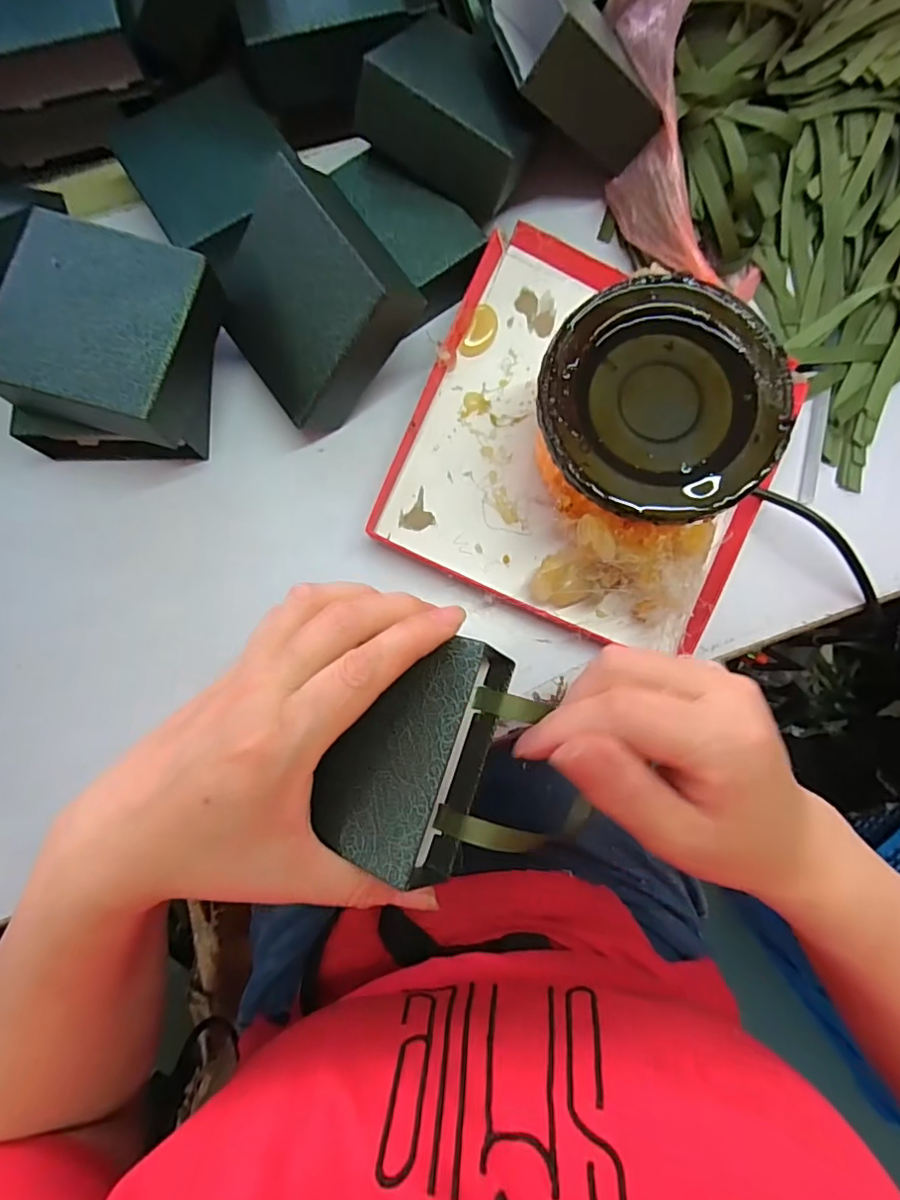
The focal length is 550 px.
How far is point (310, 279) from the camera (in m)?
0.28
